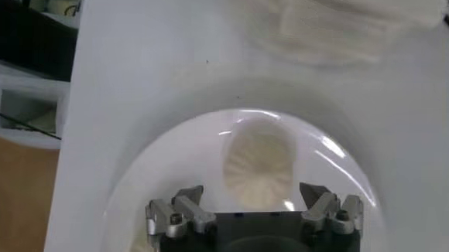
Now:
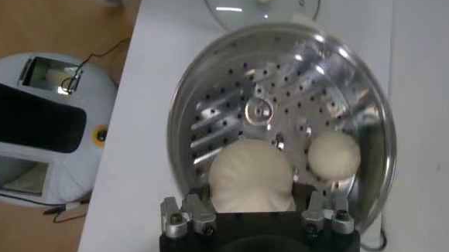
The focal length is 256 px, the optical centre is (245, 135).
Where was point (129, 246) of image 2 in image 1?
[138, 112]
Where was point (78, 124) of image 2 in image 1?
hidden
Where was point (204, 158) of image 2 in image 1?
out of view
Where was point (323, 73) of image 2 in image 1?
out of view
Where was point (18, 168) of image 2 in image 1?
[30, 108]
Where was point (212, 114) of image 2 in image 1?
out of view
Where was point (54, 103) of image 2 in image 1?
[55, 22]
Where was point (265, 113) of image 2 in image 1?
out of view
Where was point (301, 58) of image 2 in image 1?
out of view
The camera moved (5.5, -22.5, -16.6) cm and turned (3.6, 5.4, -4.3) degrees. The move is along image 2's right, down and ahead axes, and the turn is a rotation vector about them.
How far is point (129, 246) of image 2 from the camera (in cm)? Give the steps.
Same point in image 1: (138, 112)
Lens distortion: small
Corrected for the turn = (138, 112) rotated by (-3.6, -5.4, 4.3) degrees = (111, 118)
Parallax in y = 118 - 246 = -128 px
Pixels from centre = 118 - 135 = -17 px
Depth = (focal length * move down - pixels from centre * move ahead) / parallax = (256 * (-22.5) - (-17) * (-16.6)) / (-128) = (-5760 - 282.2) / (-128) = -6042.2 / (-128) = 47.2 cm
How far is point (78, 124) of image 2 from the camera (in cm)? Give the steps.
Same point in image 1: hidden, so can't triangulate
Estimated depth ≈ 93.2 cm
